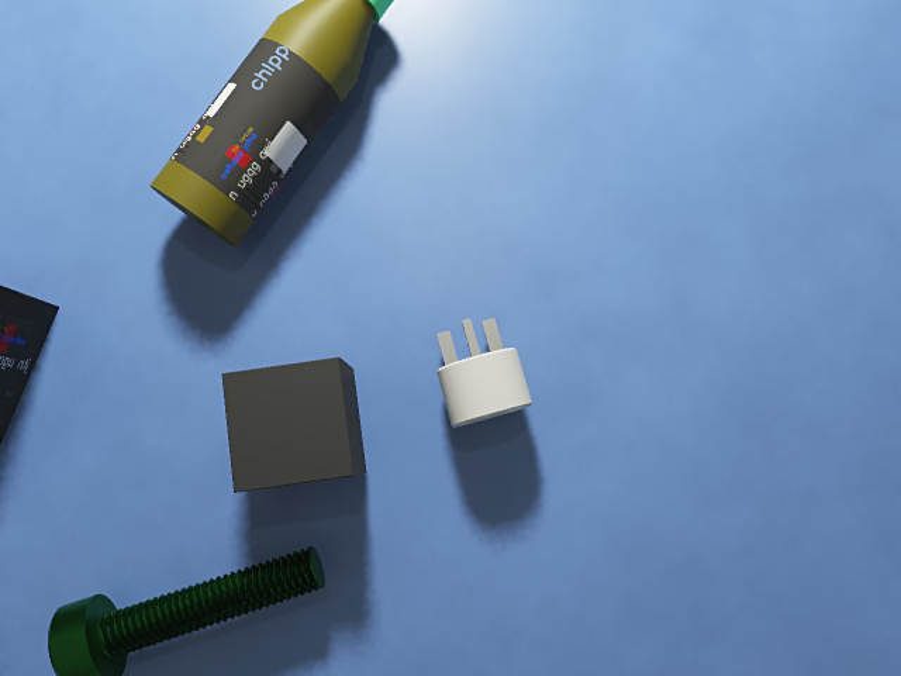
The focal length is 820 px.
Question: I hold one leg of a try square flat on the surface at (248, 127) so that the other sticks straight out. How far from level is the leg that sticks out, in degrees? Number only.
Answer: 76

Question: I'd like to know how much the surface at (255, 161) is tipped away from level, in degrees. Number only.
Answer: 41

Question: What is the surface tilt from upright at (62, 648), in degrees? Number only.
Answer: 82

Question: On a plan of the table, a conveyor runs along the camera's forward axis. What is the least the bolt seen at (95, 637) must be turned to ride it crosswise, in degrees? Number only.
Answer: 18

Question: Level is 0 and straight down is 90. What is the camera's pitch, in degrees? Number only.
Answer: 82

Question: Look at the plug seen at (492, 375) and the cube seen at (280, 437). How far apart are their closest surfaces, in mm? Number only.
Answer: 40

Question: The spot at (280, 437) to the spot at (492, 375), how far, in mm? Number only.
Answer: 93

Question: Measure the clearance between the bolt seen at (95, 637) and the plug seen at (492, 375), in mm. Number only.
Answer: 82

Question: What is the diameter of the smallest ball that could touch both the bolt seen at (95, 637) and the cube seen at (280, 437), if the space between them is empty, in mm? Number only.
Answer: 28

